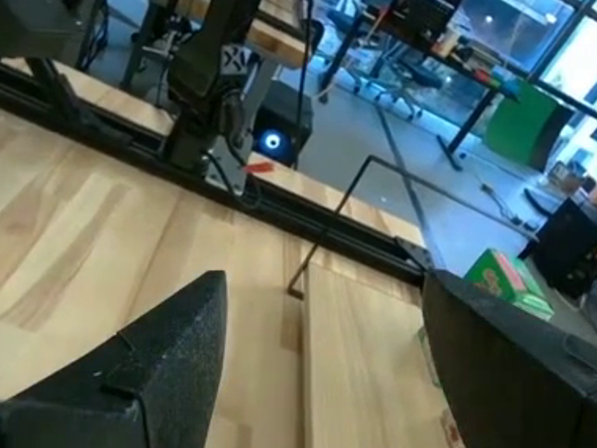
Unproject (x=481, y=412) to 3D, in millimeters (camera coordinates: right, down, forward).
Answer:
(29, 30, 83)

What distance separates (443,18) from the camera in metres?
3.618

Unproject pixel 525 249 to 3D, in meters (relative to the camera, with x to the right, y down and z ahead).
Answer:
(1.548, 0.170, 3.508)

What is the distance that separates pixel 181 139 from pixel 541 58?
437.0 centimetres

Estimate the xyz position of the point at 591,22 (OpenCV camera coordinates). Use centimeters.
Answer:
(237.9, -163.3, 410.2)

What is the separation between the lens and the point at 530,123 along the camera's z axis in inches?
173.86

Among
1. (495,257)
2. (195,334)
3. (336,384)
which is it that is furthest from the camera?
(495,257)

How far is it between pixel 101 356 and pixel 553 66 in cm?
493.9

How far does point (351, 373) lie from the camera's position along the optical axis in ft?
1.449

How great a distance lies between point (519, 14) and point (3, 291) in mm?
4505

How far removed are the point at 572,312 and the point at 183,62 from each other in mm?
3228

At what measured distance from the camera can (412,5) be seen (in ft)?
11.807

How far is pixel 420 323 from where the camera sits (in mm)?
560

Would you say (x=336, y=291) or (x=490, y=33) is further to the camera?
(x=490, y=33)

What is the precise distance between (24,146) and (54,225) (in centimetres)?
13.1

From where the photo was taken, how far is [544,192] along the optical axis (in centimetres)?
422.8

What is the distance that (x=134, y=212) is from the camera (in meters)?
0.546

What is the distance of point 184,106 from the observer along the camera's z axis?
0.587 metres

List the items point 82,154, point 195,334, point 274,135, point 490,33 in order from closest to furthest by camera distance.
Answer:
point 195,334, point 82,154, point 274,135, point 490,33

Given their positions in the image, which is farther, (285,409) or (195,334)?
(285,409)

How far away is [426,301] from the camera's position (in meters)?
0.106

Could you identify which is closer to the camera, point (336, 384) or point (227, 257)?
point (336, 384)
